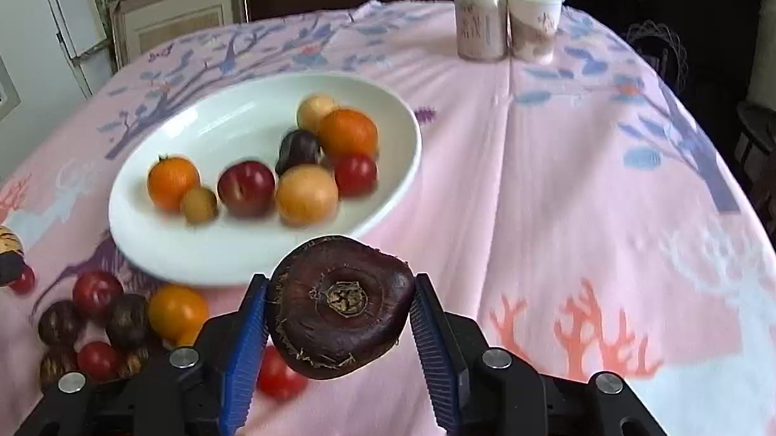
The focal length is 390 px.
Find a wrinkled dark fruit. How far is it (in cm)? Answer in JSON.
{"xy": [59, 327], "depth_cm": 21.0}
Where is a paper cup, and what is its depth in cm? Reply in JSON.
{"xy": [535, 7], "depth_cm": 36.4}
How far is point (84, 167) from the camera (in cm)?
40.1
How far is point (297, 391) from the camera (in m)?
0.177
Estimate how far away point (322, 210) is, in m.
0.257
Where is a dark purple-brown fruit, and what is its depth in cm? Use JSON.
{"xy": [338, 298], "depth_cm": 10.3}
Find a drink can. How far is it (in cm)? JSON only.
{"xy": [482, 18], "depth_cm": 40.0}
